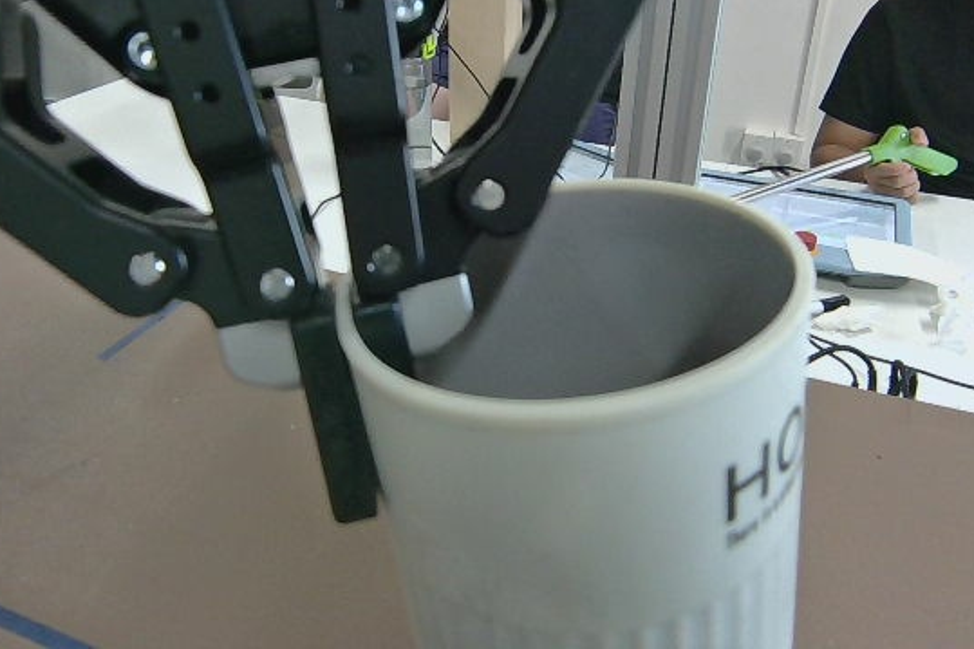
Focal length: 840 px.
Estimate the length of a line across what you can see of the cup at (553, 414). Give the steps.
Actual size ≈ 7.3 cm
Opposite edges: (365, 414), (805, 414)
Size in pixels = 805 − 365 = 440 px
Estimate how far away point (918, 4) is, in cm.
137.4
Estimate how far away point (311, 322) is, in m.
0.150
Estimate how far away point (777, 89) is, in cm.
243.5
